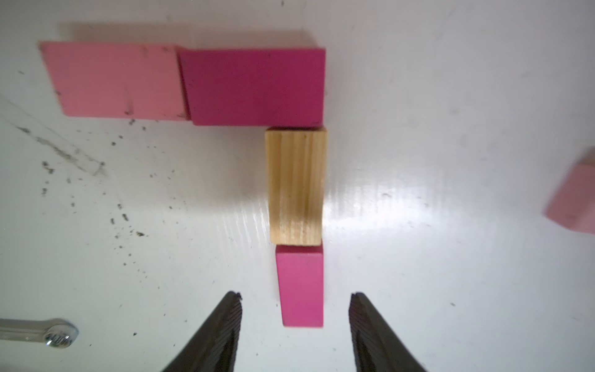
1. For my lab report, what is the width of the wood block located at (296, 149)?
28 millimeters.
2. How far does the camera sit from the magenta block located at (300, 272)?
125 millimeters.
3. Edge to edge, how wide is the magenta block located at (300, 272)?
28 millimeters.
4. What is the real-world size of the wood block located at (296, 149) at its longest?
60 millimeters.
